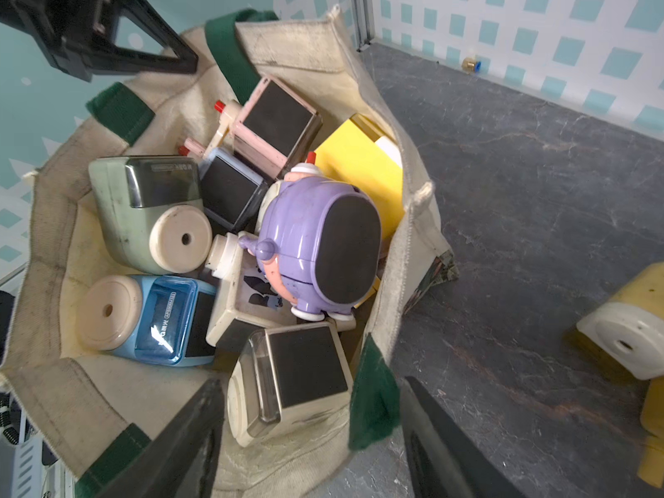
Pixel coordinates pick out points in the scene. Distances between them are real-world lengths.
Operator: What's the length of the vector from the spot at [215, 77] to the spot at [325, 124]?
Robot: 112 mm.
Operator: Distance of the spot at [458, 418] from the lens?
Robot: 259 mm.
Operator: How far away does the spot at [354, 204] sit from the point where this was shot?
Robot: 156 mm.
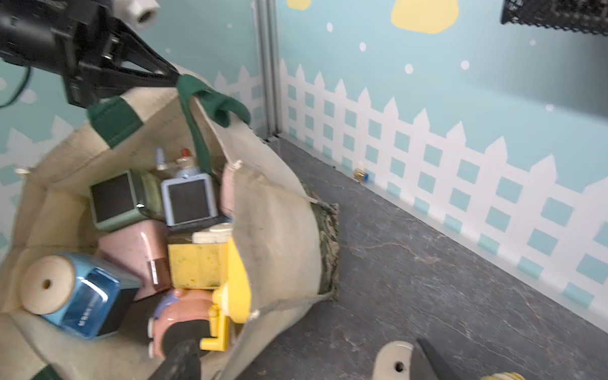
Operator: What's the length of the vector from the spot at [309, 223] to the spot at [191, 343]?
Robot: 293 mm.
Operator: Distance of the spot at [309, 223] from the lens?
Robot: 382 mm.
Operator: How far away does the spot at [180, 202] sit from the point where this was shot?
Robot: 388 mm.
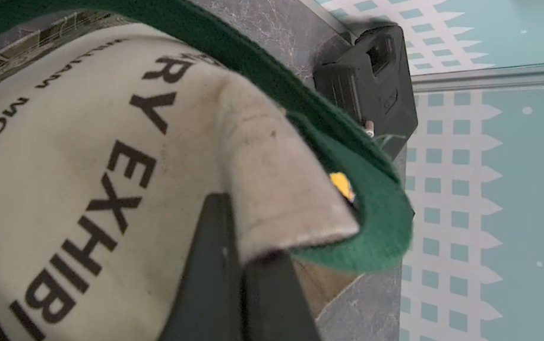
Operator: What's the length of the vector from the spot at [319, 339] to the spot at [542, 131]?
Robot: 847 mm.
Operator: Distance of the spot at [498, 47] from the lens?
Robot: 711 mm.
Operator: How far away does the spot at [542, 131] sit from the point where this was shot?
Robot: 798 mm.
